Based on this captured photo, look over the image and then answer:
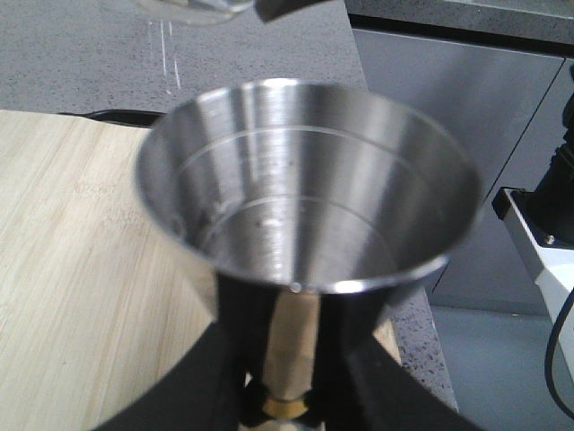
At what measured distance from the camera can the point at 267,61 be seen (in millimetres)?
438

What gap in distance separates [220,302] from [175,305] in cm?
13.6

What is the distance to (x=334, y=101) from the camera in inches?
4.01

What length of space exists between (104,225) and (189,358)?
16.4 cm

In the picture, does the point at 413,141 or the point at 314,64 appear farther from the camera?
the point at 314,64

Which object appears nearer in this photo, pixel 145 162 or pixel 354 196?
pixel 145 162

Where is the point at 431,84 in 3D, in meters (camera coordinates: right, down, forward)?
(0.252, -0.196, 0.776)

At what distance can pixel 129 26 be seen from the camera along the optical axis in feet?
1.48

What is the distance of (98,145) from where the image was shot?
271mm

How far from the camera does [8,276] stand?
195mm

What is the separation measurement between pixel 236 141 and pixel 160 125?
0.82 inches

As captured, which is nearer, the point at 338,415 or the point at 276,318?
the point at 276,318

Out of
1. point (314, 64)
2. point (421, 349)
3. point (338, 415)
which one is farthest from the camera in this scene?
point (314, 64)

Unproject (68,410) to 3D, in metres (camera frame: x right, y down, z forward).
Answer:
(-0.077, 0.075, 0.157)

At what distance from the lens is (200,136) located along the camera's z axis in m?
0.10

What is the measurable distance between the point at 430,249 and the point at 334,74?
0.37 metres

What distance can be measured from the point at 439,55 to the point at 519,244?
411 mm

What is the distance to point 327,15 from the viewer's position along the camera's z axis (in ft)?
1.84

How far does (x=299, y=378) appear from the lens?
0.276 feet

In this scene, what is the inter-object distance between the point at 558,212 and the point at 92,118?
413 mm

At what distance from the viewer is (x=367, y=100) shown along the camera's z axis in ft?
0.32

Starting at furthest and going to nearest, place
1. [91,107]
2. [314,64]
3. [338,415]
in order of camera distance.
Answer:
[314,64] → [91,107] → [338,415]

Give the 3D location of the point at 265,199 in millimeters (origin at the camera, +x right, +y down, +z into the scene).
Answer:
(-6, 1, 116)
